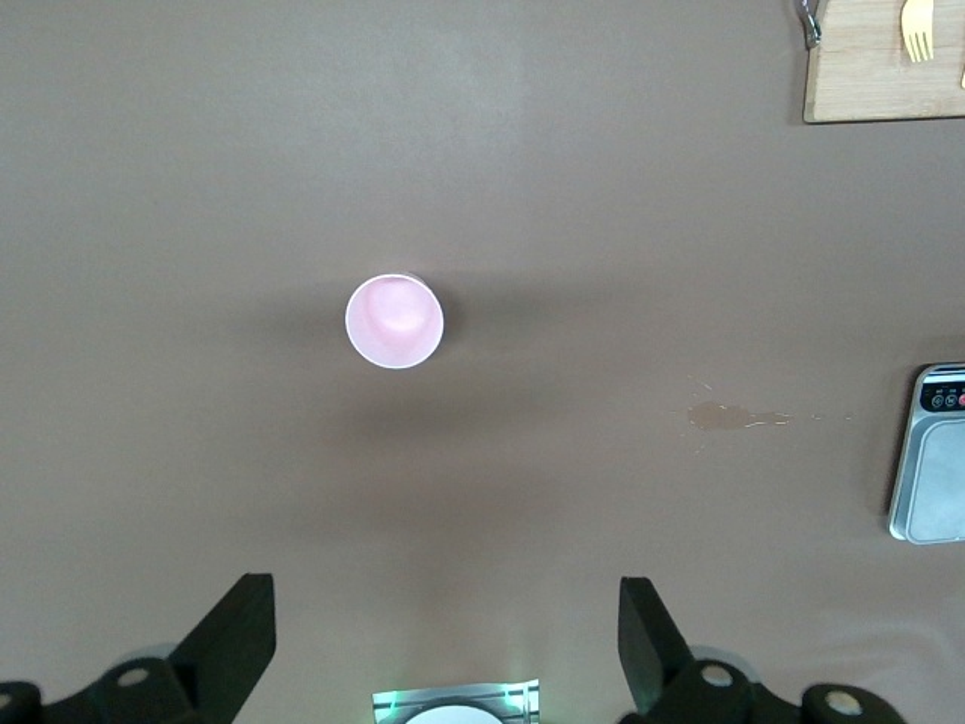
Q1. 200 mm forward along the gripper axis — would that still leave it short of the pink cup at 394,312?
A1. yes

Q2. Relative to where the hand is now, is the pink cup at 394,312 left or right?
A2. left

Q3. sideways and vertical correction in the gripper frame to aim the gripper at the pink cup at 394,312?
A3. 75 mm to the left, then 80 mm up

